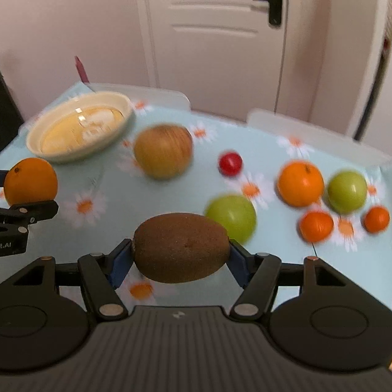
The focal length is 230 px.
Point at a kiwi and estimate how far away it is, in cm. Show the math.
Position in the image: (181, 248)
Endpoints: (133, 253), (229, 241)
Apparent span = sqrt((229 - 133)^2 + (253 - 241)^2) = 97 px
Actual span: about 5.4 cm
Distance = focal length * actual span / apparent span = 230 * 5.4 / 97 = 12.8 cm
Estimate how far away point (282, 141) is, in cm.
33.0
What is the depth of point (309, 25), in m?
0.725
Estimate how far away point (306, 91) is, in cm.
98.7
